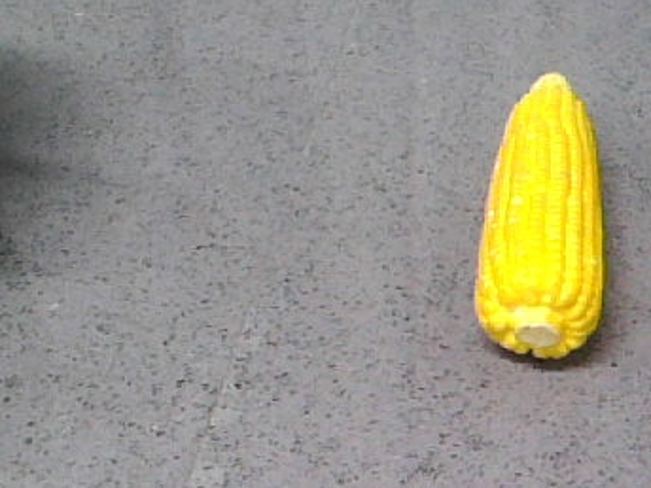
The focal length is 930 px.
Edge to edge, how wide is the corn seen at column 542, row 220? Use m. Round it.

Somewhere near 0.05 m.

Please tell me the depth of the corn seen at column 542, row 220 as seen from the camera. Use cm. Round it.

Estimated at 38 cm.

